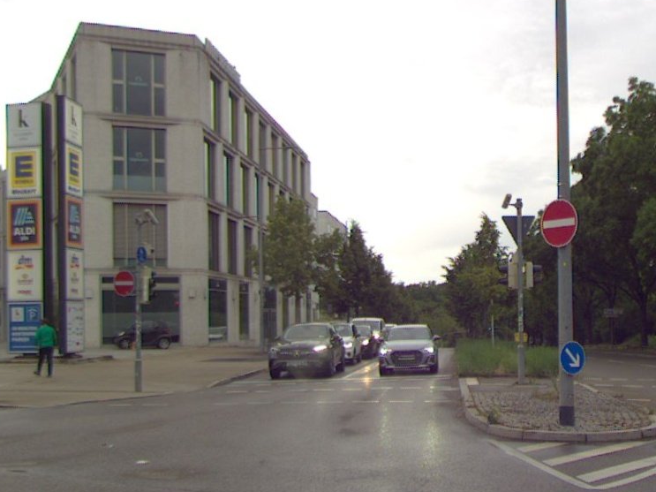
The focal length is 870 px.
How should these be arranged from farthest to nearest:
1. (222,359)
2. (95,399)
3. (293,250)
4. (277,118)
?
1. (277,118)
2. (293,250)
3. (222,359)
4. (95,399)

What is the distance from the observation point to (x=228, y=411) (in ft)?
45.2

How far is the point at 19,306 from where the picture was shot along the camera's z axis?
3537 centimetres

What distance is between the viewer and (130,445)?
1012 centimetres

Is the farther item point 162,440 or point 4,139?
point 4,139

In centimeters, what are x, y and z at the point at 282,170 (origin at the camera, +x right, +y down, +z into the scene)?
(-371, -614, 7566)

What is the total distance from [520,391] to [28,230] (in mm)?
26029

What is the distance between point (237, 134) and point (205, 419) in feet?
157

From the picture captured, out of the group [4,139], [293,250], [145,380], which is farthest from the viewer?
[293,250]

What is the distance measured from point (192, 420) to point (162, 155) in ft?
125

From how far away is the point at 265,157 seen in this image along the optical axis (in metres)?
67.9

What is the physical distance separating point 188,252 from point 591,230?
2280cm

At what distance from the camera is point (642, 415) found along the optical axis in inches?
430

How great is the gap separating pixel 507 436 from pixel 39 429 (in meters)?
6.28

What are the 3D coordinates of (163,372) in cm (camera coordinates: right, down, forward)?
(-441, 334, 2439)

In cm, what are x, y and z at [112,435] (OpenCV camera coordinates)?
(-263, 227, 1108)

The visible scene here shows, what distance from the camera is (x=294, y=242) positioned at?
45.3 m

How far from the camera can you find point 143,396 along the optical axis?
17379 mm

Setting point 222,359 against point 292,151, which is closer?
point 222,359

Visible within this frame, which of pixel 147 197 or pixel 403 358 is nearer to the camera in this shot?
pixel 403 358

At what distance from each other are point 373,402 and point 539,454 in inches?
230

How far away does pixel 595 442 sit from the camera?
9.71 metres

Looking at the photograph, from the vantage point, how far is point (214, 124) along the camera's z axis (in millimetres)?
55025
